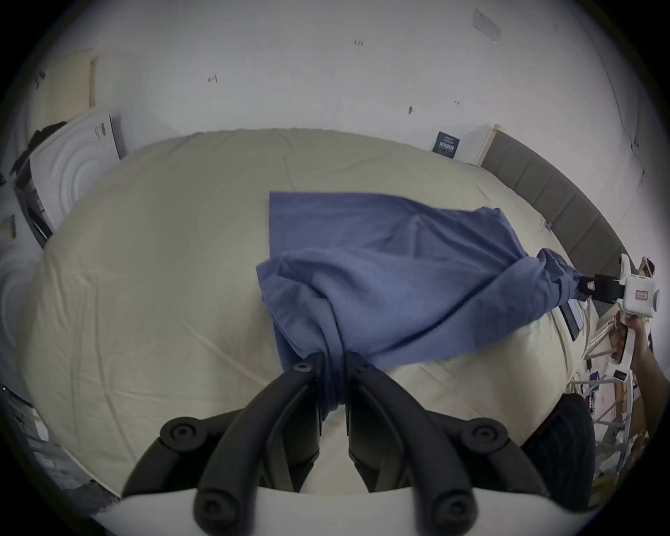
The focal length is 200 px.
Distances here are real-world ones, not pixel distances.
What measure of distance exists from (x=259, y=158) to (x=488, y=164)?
1.349m

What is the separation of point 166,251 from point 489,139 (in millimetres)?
1600

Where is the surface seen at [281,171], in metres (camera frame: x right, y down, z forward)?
(-0.126, -0.229, 0.420)

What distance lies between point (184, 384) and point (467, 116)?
1483mm

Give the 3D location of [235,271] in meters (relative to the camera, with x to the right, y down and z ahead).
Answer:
(-0.129, 0.003, 0.234)

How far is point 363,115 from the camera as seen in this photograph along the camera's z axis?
790mm

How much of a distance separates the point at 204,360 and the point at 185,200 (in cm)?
32.2

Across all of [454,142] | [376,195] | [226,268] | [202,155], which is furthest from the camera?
[454,142]

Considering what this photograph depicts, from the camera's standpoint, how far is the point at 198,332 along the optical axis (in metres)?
0.177

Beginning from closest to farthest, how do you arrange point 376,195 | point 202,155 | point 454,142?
point 376,195 → point 202,155 → point 454,142

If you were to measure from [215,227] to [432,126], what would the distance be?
3.805 ft

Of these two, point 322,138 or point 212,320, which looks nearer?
point 212,320

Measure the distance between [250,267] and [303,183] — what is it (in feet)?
0.779

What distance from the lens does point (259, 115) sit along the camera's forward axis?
2.385ft

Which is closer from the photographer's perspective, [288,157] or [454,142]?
[288,157]

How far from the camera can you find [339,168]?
47.1 cm

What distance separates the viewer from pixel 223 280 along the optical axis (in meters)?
0.223

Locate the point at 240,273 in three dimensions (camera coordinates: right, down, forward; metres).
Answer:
(-0.120, 0.006, 0.234)

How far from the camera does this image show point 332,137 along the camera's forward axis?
691mm

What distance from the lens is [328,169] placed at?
1.494ft

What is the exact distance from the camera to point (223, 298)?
209 millimetres

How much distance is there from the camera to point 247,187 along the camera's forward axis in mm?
358

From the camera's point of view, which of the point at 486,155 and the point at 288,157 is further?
the point at 486,155
